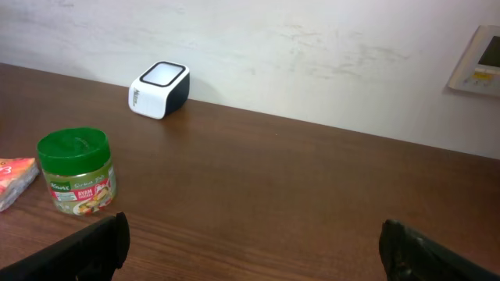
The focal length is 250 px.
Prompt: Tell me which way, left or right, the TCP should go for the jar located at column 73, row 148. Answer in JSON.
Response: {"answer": "left"}

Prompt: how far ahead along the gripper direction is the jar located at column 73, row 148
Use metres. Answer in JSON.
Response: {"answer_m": 0.166}

